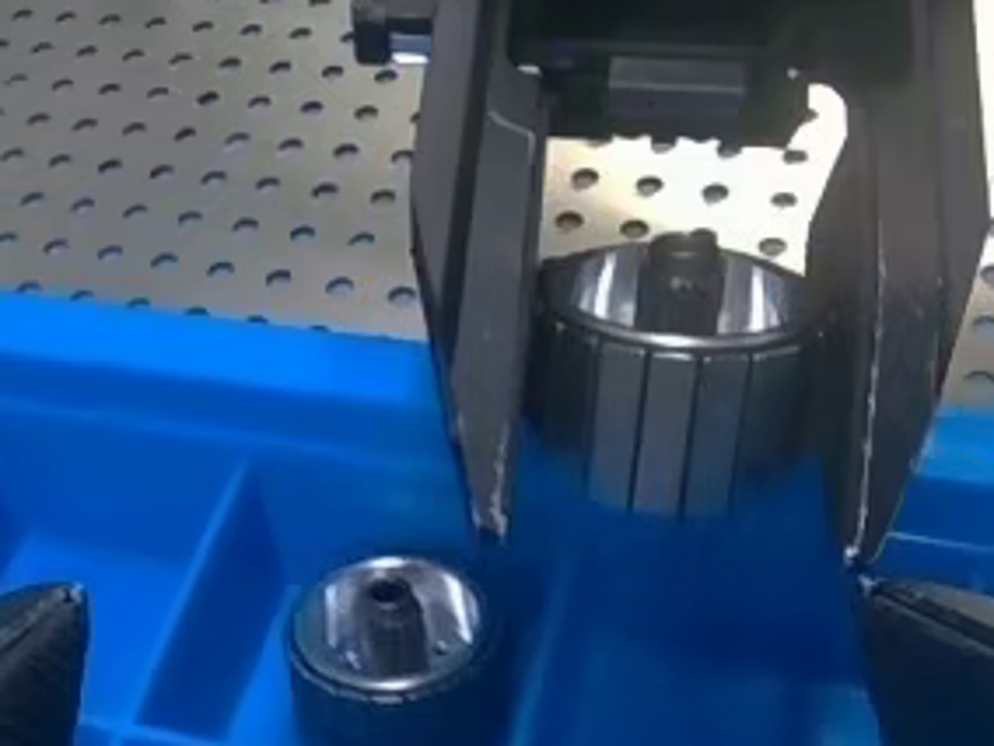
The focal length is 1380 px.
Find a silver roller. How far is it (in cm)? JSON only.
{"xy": [673, 341], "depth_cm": 15.6}
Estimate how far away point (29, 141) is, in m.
0.365
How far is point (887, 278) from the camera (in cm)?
15.6
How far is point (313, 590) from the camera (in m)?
0.219
